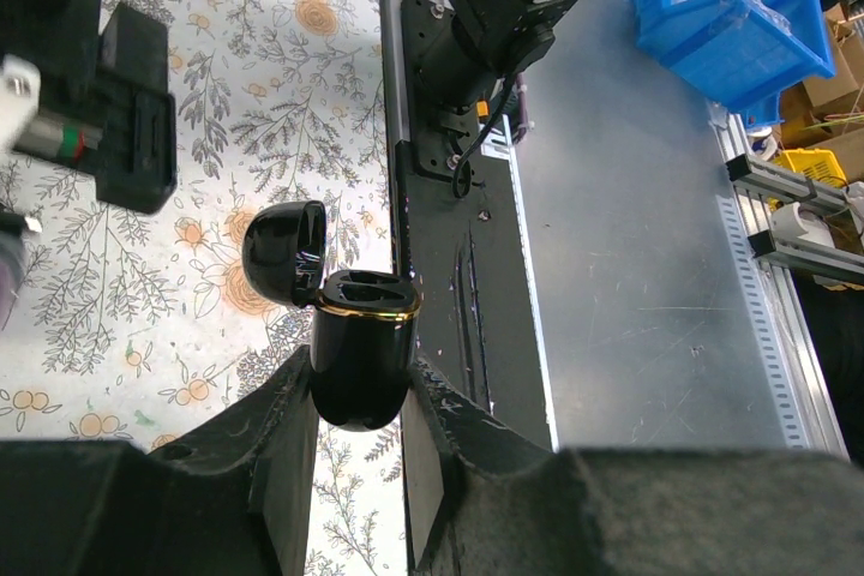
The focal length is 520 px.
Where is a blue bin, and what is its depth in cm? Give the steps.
Location: (723, 42)
Edges: (653, 56), (831, 56)
Apparent span = 831 - 653 = 178 px
Actual span: about 21.6 cm
Distance from the camera = focal length * actual span / apparent span = 520 * 21.6 / 178 = 63.1 cm
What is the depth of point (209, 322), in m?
0.331
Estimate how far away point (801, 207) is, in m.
0.717
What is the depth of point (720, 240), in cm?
62.5
